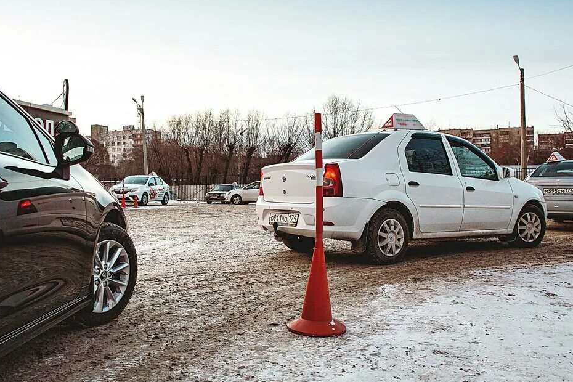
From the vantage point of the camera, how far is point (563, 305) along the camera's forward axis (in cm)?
413

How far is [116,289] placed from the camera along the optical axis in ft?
11.4

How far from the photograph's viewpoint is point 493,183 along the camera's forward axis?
721cm

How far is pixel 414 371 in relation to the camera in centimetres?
269

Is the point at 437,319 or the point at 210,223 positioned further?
the point at 210,223

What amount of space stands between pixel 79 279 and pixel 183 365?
82 centimetres

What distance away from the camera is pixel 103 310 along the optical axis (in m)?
3.36

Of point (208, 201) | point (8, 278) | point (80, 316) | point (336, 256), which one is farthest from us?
point (208, 201)

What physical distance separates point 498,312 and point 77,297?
10.4 feet

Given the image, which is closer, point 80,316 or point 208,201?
point 80,316

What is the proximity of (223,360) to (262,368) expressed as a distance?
262mm

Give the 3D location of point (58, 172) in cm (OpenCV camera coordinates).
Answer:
(-137, -11, 278)

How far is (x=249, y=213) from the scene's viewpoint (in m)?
17.4

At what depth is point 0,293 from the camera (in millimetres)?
1988

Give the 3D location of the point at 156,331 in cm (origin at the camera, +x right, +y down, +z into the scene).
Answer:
(-92, 99, 330)

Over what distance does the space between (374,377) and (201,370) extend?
95cm

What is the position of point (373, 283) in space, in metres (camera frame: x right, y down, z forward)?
(0.89, 0.95, 4.97)

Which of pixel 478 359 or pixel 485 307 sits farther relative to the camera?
pixel 485 307

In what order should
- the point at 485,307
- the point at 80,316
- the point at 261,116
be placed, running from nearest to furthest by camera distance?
the point at 80,316, the point at 485,307, the point at 261,116

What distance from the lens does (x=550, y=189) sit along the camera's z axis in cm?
1075

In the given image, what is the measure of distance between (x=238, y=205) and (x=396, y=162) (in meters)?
22.1

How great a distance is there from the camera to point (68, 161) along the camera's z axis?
281 centimetres

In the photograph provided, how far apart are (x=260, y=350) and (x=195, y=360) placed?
0.43m
